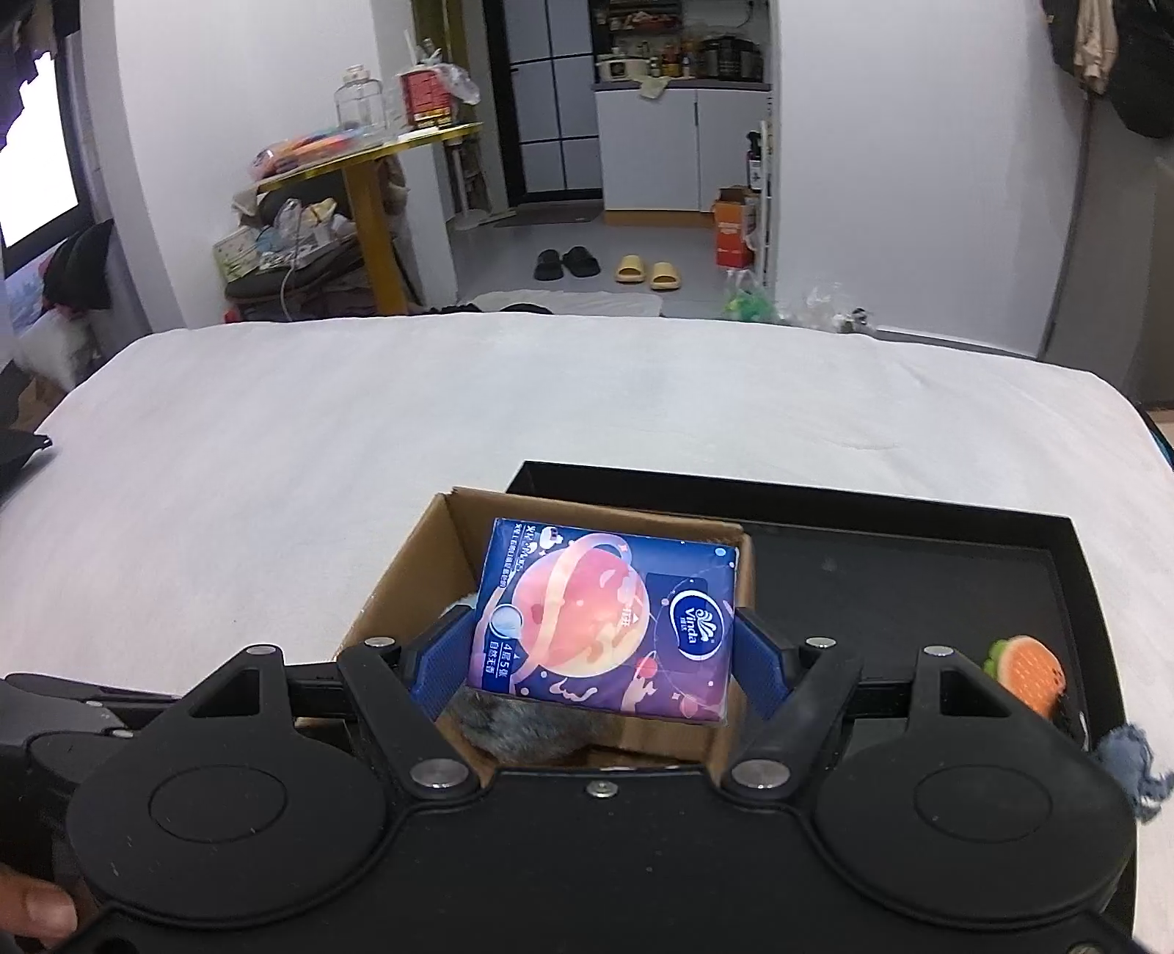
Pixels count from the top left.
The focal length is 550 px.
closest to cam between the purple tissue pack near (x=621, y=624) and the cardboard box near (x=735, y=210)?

Looks like the purple tissue pack.

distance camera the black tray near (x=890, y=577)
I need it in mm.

Roughly 313 mm from the viewpoint.

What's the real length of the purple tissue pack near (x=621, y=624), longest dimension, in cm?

6.1 cm, roughly.

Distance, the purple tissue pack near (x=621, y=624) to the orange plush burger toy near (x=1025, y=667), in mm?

Straight line: 254 mm.

